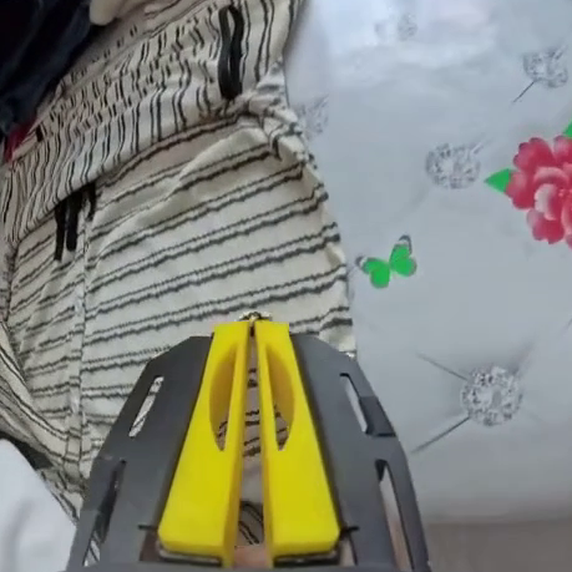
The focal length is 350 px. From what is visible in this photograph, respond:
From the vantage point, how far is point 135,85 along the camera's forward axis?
38.3cm

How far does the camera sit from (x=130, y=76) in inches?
15.80

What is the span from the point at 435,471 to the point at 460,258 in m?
0.143

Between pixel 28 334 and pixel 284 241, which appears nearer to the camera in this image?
pixel 284 241

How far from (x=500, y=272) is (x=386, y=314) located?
8.4 cm

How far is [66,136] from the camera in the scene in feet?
1.481

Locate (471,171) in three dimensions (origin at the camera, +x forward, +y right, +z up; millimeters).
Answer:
(235, 137, 85)

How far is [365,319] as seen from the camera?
245 millimetres

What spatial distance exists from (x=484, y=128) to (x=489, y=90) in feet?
0.127

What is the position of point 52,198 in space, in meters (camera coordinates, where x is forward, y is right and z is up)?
(0.407, -0.316, 0.131)

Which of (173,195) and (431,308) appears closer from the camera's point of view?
(431,308)

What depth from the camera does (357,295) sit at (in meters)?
0.251

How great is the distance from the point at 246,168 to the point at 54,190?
303 mm

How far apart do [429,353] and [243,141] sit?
22.7cm

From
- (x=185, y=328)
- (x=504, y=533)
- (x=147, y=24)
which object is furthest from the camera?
(x=147, y=24)

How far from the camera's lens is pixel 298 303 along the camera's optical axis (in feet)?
0.877

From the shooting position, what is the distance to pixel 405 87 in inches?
10.36

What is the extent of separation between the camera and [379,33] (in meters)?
0.280

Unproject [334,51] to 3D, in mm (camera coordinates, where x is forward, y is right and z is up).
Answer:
(295, 53, 221)

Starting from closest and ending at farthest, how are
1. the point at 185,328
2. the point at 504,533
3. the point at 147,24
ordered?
the point at 504,533
the point at 185,328
the point at 147,24

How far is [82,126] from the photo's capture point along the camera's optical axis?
1.403ft

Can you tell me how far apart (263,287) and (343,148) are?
13.1 centimetres

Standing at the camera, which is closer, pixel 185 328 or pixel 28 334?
pixel 185 328
